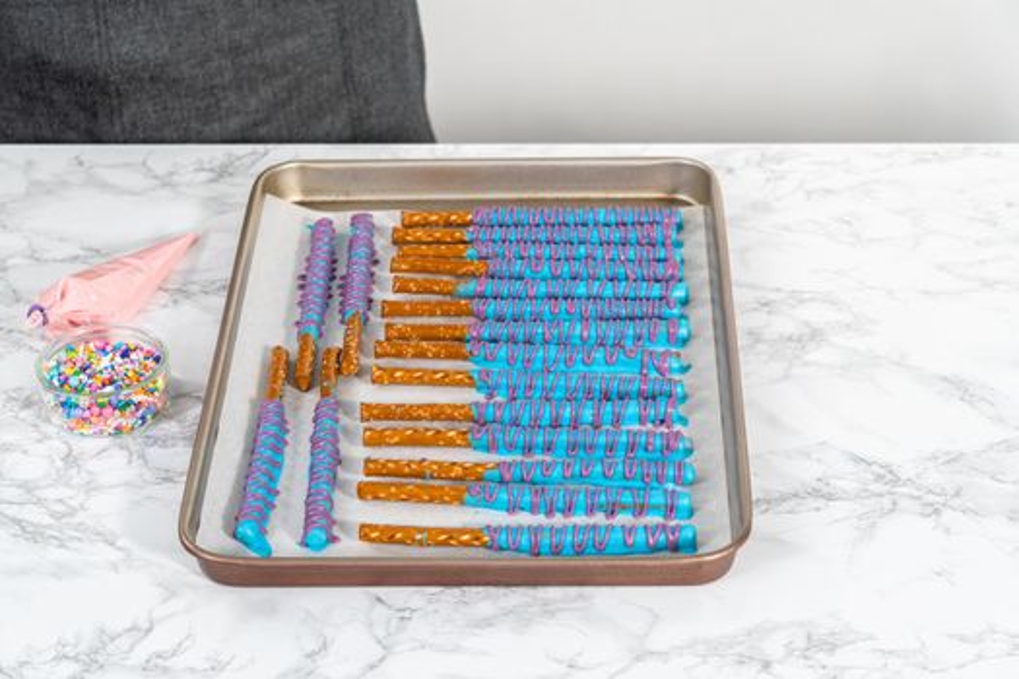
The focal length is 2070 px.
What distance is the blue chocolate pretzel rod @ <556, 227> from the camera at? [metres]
1.366 metres
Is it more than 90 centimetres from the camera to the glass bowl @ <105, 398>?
yes
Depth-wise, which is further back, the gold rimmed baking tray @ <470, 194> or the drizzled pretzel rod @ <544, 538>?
the gold rimmed baking tray
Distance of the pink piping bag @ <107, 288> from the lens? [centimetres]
131.4 centimetres
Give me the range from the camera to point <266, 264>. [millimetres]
1345 millimetres
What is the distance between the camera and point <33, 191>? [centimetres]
142.5 centimetres
